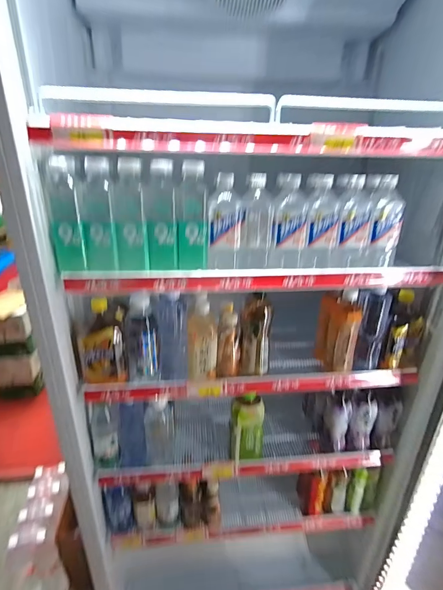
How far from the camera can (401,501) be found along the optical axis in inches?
32.51

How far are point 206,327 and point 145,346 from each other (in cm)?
13.8

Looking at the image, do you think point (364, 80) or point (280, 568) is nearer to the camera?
point (364, 80)

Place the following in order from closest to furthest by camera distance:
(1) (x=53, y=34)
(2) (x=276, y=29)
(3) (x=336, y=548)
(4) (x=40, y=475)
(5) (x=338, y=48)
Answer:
(1) (x=53, y=34), (2) (x=276, y=29), (5) (x=338, y=48), (3) (x=336, y=548), (4) (x=40, y=475)

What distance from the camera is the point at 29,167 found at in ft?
1.677

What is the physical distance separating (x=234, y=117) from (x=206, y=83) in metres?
0.471

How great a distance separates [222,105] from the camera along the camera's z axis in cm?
53.6

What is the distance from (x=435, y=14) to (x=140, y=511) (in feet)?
4.587

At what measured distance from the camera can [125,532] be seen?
86.1cm

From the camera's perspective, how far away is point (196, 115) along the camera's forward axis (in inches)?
21.46

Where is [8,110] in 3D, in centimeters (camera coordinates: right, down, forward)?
(-31.4, -27.1, 47.0)

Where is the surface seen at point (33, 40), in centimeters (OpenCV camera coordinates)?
(-31.7, -42.8, 54.2)

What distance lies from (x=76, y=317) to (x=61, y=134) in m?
0.374

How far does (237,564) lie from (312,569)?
0.866 ft

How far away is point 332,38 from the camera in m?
0.881

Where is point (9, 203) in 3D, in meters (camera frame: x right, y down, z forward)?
(-0.341, -0.148, 0.512)

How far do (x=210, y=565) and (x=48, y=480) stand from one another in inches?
30.31

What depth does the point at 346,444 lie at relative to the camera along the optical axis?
33.04 inches

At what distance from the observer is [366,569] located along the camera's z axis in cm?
102.5

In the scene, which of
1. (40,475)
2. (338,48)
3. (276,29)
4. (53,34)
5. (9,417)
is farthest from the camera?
(9,417)

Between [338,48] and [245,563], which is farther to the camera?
[245,563]

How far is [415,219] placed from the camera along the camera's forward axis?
0.784 meters

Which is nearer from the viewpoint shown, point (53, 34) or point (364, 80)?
point (53, 34)
